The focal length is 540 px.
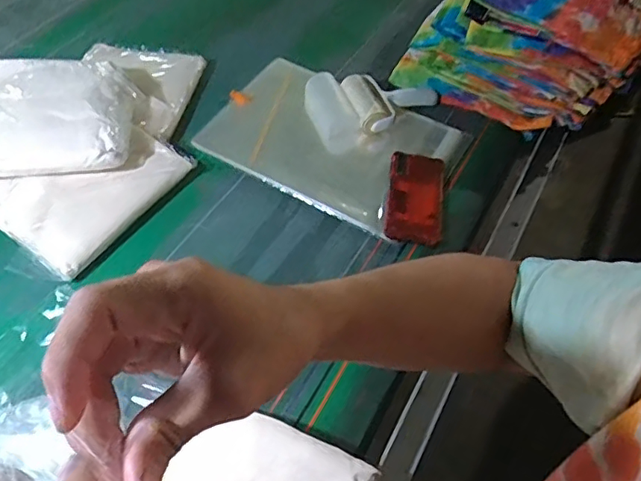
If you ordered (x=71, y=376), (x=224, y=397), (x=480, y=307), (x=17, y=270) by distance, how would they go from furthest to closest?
(x=17, y=270)
(x=480, y=307)
(x=224, y=397)
(x=71, y=376)

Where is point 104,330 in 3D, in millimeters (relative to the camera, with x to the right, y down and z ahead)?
(-77, 32, 189)

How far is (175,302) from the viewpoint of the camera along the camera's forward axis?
0.674 ft

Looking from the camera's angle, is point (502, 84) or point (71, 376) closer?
point (71, 376)

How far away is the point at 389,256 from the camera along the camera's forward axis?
2.461 feet

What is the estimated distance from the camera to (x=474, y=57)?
89.4cm

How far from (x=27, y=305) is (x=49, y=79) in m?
0.337

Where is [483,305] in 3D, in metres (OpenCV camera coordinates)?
(0.114, 0.046, 0.377)

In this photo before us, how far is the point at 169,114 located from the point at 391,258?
417 millimetres

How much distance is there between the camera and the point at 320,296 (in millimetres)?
288

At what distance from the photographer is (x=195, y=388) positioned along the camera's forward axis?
21.5cm

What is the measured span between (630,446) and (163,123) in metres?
0.740

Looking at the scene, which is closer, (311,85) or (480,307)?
(480,307)

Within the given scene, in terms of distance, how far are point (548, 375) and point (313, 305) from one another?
0.643 ft

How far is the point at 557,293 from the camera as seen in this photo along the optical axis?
0.350 meters

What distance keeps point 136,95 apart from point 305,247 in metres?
0.359

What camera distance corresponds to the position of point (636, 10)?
83.0cm

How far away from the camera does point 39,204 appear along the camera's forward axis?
727 millimetres

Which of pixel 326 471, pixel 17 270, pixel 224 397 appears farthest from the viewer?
pixel 17 270

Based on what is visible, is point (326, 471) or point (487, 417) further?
point (487, 417)

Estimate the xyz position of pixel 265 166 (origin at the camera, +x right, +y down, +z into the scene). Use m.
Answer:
(-0.083, -0.111, 0.806)

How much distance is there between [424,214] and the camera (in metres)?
0.767

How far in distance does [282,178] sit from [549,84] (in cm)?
45.1
